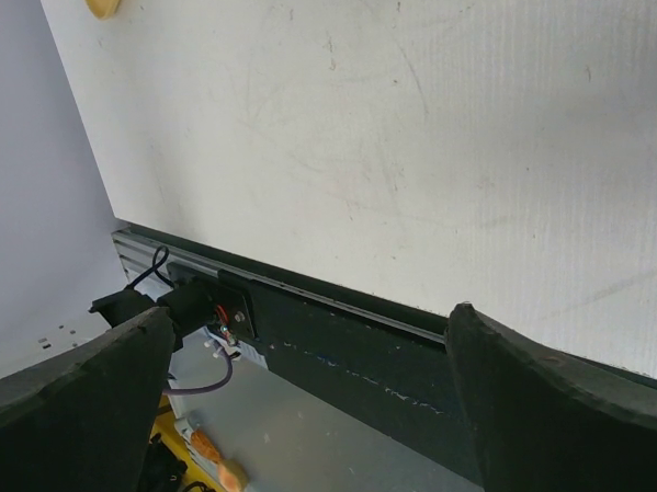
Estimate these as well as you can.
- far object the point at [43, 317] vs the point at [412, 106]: The point at [43, 317]
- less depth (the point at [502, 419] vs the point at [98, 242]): The point at [502, 419]
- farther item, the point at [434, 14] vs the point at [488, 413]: The point at [434, 14]
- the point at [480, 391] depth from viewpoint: 4.8 inches
